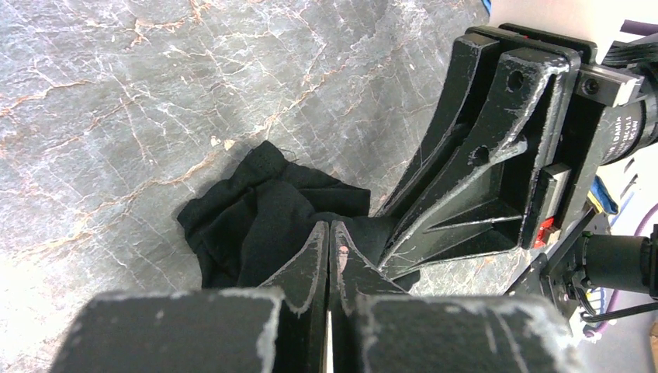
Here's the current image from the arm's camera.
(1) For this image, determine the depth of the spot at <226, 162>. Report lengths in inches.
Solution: Depth: 6.9 inches.
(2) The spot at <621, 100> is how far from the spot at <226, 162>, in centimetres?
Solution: roughly 17.0 centimetres
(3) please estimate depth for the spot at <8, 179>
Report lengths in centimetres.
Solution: The spot at <8, 179> sits about 12.7 centimetres away.
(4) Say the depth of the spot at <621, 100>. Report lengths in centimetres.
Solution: I'd say 11.9 centimetres.
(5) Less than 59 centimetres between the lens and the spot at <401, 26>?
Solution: yes
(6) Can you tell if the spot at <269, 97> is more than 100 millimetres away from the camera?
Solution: yes
